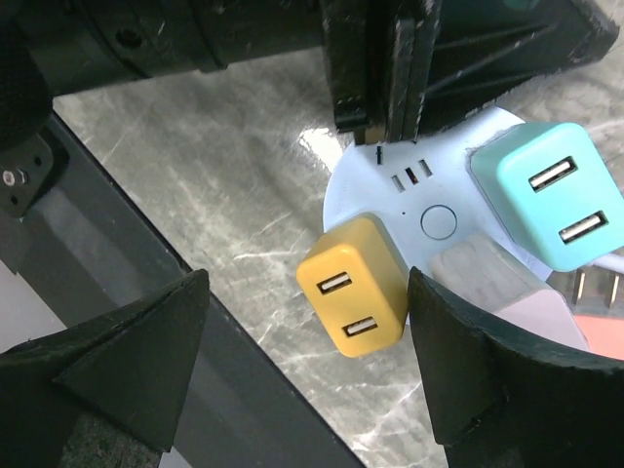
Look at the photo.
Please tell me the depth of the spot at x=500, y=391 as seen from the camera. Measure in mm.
It's 69 millimetres away.

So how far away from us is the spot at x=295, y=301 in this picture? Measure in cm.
About 22.9 centimetres from the camera.

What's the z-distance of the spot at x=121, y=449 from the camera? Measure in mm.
Roughly 87 millimetres from the viewpoint.

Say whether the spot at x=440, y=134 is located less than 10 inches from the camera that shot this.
Yes.

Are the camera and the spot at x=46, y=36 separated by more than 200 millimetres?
No.

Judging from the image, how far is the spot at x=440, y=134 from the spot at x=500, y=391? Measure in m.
roughly 0.118 metres

